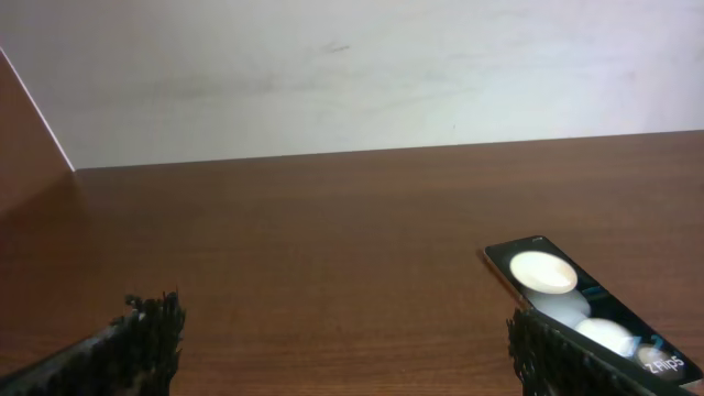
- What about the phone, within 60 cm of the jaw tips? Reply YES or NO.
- YES
